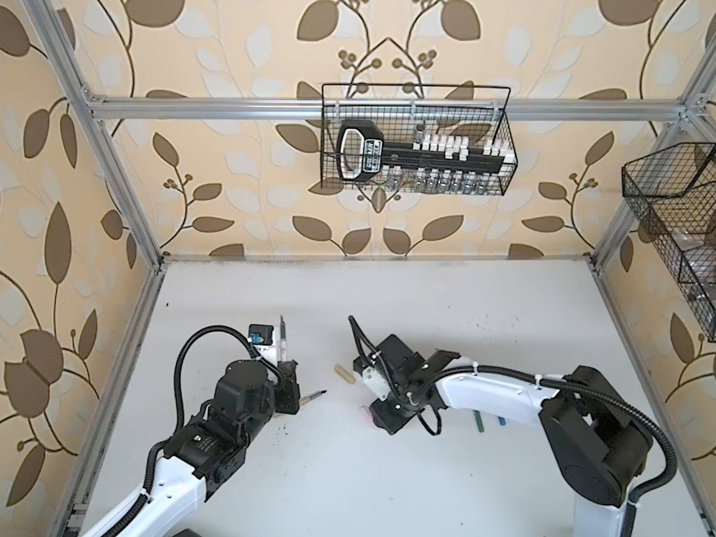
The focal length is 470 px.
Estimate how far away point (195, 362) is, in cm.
70.5
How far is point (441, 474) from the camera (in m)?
0.87
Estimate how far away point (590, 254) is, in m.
1.25
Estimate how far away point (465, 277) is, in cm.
121.0
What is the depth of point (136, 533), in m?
0.48
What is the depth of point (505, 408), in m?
0.58
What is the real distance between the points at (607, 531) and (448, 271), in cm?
74.5
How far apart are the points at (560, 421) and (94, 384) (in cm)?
91.9
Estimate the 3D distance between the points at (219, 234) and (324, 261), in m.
0.28
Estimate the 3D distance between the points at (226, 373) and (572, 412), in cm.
41.0
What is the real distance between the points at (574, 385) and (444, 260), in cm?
72.8
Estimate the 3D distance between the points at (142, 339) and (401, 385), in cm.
67.3
